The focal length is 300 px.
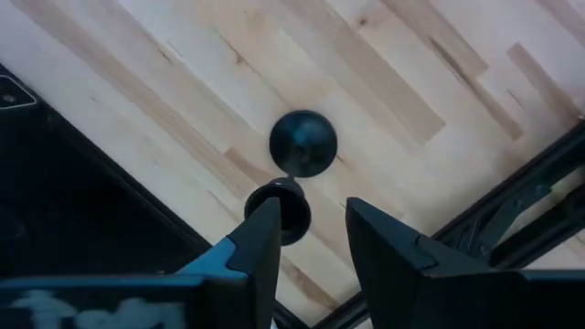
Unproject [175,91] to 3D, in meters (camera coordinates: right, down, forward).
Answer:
(-0.119, -0.073, 0.306)

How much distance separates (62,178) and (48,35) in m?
0.16

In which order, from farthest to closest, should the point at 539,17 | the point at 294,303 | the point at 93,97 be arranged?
the point at 294,303
the point at 93,97
the point at 539,17

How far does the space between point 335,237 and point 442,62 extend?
204 millimetres

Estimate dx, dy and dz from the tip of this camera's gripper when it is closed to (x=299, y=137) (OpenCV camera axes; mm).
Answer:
(-3, -43, 182)

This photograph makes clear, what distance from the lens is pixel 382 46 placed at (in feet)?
0.88

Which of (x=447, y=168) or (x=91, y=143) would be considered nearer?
(x=447, y=168)

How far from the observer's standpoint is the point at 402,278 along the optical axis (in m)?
0.07

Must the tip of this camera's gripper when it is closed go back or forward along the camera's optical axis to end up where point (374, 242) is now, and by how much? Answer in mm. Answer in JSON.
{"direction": "back", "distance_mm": 30}

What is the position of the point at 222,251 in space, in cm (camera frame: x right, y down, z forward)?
(-1.5, 2.0, 6.7)

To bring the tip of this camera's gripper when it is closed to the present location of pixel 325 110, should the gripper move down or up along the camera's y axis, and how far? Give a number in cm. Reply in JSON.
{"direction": "up", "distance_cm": 7.0}

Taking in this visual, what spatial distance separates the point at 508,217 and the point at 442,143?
88 mm

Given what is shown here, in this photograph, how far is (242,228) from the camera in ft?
0.26

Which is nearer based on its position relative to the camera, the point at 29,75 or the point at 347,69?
the point at 347,69

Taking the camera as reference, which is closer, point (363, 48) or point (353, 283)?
point (363, 48)

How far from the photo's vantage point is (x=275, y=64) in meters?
0.29

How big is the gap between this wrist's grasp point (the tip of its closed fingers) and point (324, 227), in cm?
22.6

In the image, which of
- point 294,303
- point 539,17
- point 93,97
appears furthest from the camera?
point 294,303

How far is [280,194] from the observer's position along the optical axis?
145 millimetres

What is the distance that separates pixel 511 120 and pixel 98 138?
1.392ft

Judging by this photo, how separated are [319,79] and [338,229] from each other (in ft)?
0.52

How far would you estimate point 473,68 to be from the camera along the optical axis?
10.44 inches

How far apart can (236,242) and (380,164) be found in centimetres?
25.2

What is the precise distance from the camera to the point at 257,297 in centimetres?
6.4

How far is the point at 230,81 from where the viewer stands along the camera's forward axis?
296 millimetres

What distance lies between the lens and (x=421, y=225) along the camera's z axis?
1.024ft

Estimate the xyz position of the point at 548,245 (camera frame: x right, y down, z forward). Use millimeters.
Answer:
(243, 78, 279)
